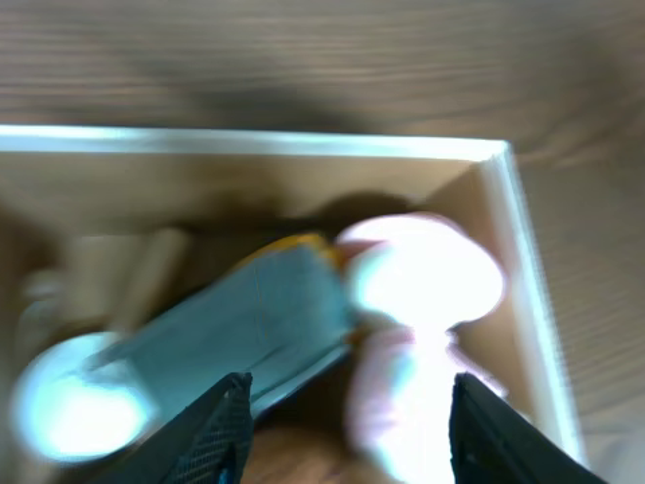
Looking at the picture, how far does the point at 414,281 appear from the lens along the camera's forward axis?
15.8cm

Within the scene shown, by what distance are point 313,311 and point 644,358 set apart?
262 mm

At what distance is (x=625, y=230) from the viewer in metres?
0.309

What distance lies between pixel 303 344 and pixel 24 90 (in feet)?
0.637

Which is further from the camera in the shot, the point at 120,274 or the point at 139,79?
the point at 139,79

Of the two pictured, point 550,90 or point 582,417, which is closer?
point 582,417

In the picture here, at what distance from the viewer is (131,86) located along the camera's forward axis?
23.9 cm

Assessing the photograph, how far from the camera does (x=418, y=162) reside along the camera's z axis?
175mm

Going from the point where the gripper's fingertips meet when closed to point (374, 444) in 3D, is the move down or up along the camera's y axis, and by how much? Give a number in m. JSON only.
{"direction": "down", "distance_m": 0.031}

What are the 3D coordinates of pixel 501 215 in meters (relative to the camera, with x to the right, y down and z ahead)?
(0.073, -0.011, 0.174)

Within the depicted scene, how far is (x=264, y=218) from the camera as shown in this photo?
21.8 cm

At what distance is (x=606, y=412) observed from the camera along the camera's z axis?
264 millimetres

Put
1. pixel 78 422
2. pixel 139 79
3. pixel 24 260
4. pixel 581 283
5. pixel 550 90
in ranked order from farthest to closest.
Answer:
pixel 550 90
pixel 581 283
pixel 139 79
pixel 24 260
pixel 78 422

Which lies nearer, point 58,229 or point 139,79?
point 58,229

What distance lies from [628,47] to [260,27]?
1.067ft

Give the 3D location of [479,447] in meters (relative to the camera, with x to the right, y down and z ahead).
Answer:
(0.025, 0.033, 0.068)

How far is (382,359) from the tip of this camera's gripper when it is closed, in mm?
56

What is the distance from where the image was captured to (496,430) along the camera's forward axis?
0.067 meters

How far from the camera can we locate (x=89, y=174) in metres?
0.154

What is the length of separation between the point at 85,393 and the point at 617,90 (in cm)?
42.4

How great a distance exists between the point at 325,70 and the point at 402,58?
0.191ft

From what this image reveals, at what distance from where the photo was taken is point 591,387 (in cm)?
26.5

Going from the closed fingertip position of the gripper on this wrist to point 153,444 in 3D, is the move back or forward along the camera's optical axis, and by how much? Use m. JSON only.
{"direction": "back", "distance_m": 0.028}

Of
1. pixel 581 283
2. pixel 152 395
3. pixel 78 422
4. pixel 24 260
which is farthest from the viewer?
pixel 581 283

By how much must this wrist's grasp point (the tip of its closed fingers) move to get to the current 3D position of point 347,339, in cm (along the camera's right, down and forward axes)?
(0.6, 0.2, 6.5)

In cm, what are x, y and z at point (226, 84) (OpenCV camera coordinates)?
(-5.5, -9.1, 25.4)

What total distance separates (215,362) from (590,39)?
398 mm
